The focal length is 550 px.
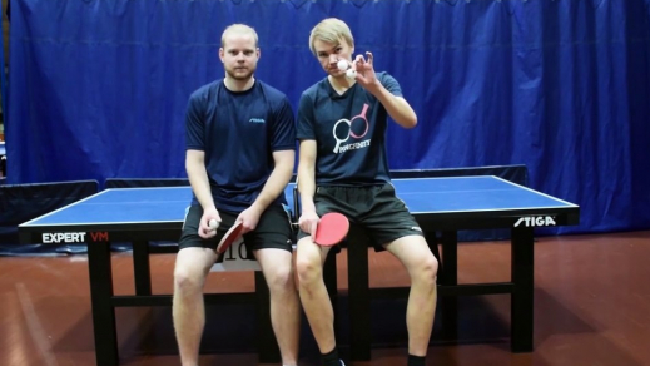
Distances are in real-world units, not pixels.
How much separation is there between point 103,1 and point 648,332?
4.98 m

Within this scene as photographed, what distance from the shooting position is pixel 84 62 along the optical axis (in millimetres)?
5067

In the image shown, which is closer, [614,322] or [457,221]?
[457,221]

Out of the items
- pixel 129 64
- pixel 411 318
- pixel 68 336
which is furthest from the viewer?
pixel 129 64

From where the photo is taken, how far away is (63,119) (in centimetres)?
510

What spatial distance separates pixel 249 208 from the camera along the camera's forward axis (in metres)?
2.54

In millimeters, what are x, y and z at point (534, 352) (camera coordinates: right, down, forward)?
(1094, 887, 2928)

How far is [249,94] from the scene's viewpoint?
106 inches

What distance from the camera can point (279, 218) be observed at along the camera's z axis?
265 cm

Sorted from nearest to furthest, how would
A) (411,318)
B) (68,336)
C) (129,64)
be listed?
(411,318) → (68,336) → (129,64)

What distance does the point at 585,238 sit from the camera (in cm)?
537

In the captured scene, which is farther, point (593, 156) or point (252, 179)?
point (593, 156)

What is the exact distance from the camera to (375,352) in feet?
9.78

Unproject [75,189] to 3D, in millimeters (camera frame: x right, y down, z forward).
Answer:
(-2323, 63, 5061)

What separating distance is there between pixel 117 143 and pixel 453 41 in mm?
3400

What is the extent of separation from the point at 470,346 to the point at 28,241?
7.71 ft

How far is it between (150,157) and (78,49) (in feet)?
3.95

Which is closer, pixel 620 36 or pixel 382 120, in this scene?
pixel 382 120

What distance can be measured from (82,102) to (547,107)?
4.50 m

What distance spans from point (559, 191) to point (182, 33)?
13.1ft

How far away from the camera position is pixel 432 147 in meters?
5.42

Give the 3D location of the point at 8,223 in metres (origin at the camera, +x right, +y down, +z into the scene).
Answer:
(-2.96, 0.38, 5.08)

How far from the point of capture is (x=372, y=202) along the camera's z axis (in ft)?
8.63
